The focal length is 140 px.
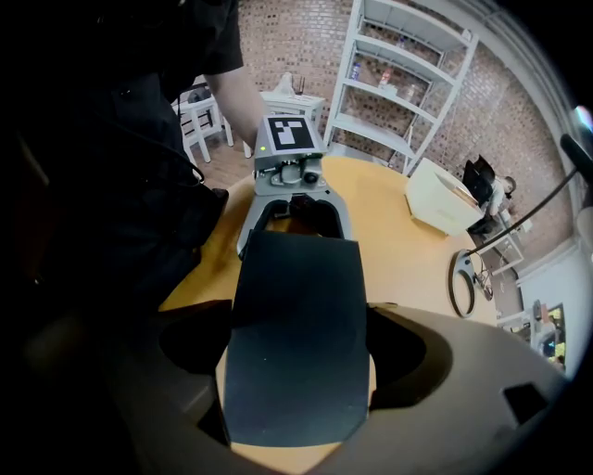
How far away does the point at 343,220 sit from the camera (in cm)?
18.6

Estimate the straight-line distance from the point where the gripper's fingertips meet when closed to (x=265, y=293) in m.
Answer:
0.020

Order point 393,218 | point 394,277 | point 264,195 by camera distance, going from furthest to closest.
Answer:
point 393,218, point 394,277, point 264,195

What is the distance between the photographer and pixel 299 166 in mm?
179

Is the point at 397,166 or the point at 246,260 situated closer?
the point at 246,260

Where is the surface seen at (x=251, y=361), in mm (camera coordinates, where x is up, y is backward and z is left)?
(-97, -82, 34)

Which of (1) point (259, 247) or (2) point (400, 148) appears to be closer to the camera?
(1) point (259, 247)

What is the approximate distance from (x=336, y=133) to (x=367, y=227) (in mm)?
2190

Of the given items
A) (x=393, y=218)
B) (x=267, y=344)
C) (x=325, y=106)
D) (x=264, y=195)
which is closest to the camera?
(x=267, y=344)

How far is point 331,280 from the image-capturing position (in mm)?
124

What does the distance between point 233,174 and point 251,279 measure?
6.083ft

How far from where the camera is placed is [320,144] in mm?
161

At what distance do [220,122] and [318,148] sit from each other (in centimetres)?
328.1

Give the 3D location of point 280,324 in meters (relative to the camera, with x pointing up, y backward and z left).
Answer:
(-0.073, -0.102, 0.013)

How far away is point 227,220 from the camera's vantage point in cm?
25.4

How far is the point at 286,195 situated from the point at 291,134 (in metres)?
0.078

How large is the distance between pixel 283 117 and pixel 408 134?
2253 millimetres

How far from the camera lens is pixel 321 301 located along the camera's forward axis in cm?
11.3

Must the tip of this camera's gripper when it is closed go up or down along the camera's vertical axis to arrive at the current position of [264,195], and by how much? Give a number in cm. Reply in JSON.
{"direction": "up", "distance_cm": 10.4}

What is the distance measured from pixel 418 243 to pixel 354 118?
6.540ft

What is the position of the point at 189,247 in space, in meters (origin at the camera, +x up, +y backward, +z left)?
(-0.021, -0.194, 0.173)

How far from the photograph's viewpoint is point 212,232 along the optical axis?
0.781 feet

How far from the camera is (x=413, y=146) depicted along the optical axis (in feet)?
4.742

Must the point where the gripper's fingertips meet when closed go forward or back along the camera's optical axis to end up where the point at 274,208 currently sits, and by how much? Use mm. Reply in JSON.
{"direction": "forward", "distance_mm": 86}

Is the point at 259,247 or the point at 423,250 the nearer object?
the point at 259,247

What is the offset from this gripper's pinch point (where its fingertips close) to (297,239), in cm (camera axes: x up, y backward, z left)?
(4.8, -3.3, -0.8)

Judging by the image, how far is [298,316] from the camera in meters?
0.106
